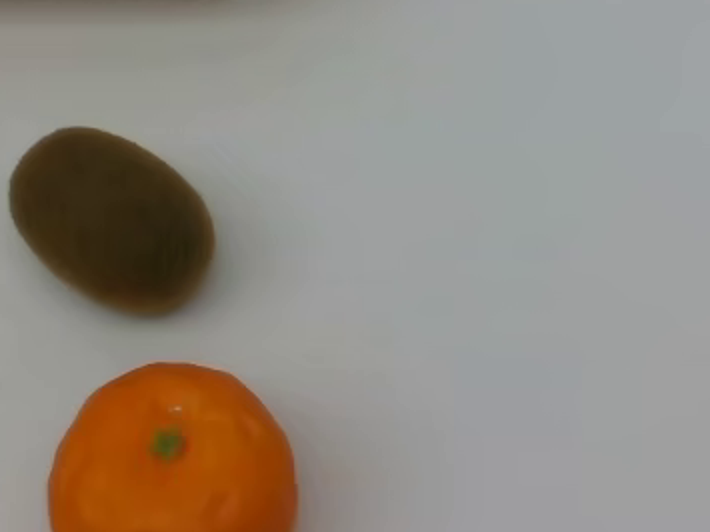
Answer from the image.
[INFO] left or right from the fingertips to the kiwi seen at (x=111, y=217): left
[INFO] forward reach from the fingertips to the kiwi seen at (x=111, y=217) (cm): 27.1
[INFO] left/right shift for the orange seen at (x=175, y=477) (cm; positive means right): -4.0
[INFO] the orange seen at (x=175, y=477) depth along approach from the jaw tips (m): 0.173
